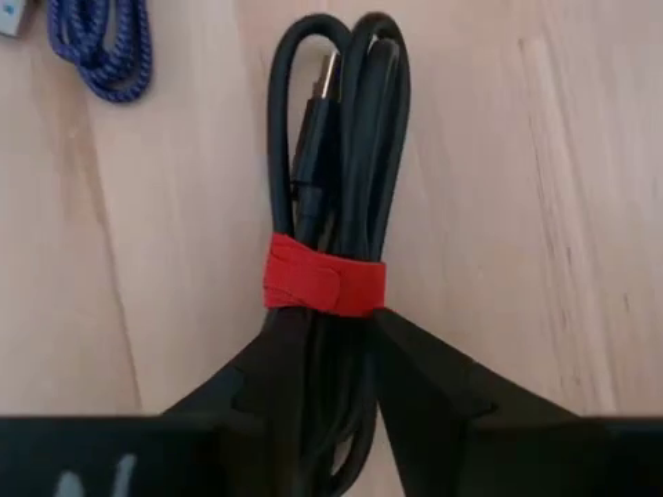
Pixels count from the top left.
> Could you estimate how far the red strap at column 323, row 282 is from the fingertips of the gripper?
about 0.013 metres
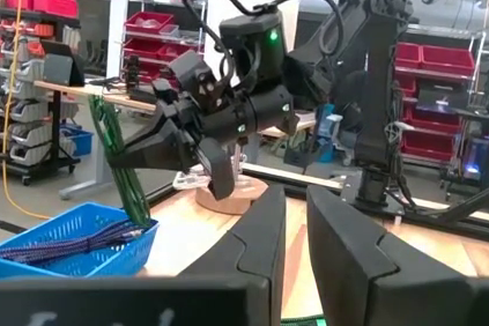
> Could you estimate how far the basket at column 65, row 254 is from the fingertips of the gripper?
about 0.382 metres
